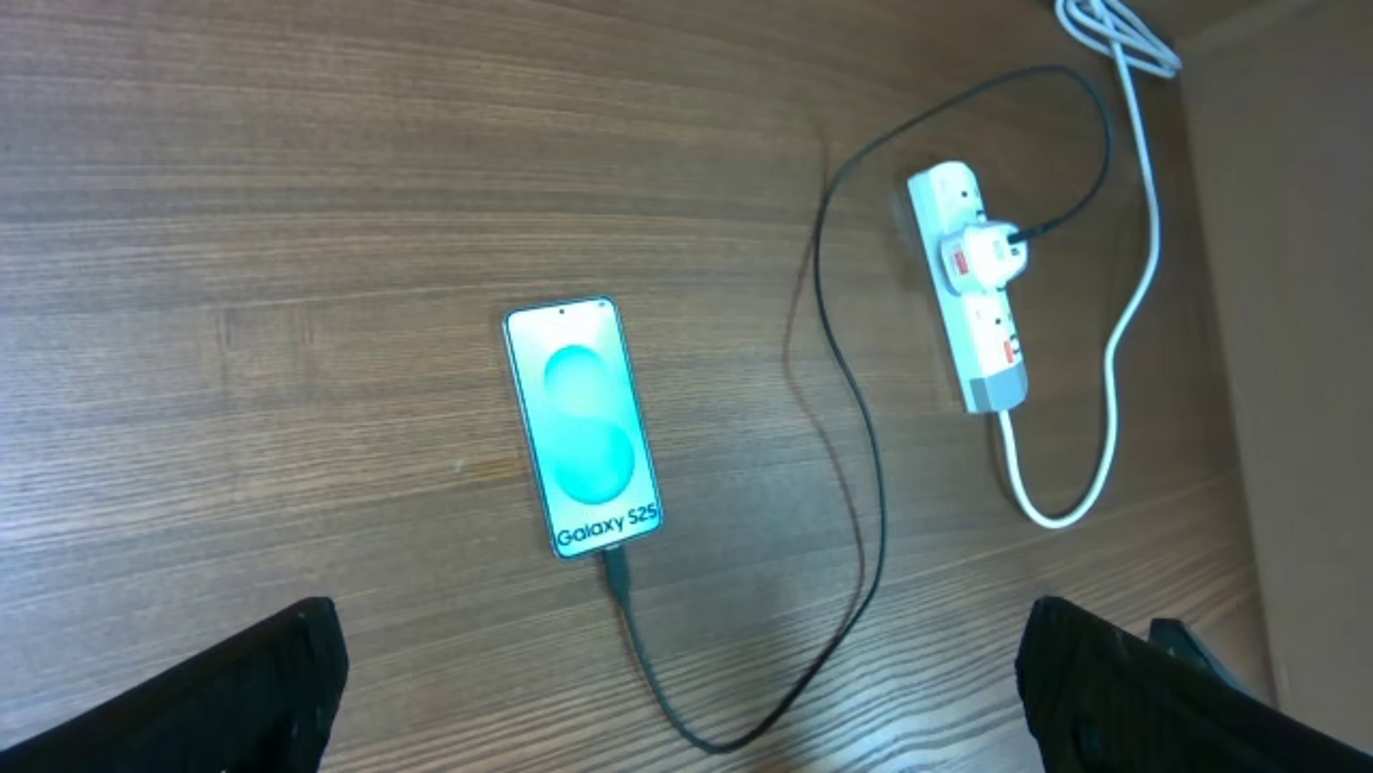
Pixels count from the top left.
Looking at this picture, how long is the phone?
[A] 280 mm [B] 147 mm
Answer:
B
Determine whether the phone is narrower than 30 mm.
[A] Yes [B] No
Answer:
B
